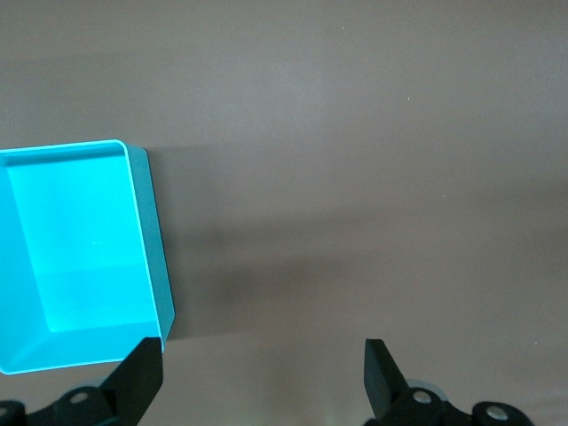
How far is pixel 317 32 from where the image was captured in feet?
1.719

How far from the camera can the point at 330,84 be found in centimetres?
54.1

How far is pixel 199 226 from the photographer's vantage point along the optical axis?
0.578 meters

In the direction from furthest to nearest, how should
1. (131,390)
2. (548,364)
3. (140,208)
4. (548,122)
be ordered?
(548,364) → (548,122) → (140,208) → (131,390)

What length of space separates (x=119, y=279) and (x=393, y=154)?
0.511 meters

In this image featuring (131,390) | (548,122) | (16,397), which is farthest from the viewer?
(16,397)

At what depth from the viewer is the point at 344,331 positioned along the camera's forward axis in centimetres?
63.5

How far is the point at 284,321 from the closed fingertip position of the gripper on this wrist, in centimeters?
47.8

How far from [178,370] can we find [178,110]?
463 mm

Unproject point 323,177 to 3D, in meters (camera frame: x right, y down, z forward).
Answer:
(0.061, -0.066, 0.572)

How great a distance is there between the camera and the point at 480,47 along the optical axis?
1.777 ft

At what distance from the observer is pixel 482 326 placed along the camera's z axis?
2.130 feet

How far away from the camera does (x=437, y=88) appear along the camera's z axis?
0.551 meters

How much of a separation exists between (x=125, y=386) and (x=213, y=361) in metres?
0.565

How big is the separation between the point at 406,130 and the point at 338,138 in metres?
0.114

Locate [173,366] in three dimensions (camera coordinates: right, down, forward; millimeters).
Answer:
(-209, 276, 631)

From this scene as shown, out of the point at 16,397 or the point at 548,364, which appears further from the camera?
the point at 548,364

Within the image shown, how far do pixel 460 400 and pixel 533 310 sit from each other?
0.230 meters

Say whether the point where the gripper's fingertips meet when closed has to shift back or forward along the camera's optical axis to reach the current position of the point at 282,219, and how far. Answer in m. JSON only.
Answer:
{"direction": "forward", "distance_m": 0.419}

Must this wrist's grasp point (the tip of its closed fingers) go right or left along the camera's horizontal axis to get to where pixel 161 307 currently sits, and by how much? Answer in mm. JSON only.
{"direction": "left", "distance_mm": 182}

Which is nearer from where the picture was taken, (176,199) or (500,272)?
(176,199)

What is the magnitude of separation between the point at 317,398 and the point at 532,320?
0.440 metres

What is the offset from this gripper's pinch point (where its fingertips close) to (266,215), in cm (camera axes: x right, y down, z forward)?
(-2.3, -6.5, 41.6)

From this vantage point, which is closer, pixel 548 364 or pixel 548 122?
pixel 548 122

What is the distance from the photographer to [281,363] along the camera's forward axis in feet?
2.108

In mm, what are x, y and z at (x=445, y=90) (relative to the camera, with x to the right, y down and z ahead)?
(256, -204, 553)

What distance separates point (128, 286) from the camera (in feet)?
1.941
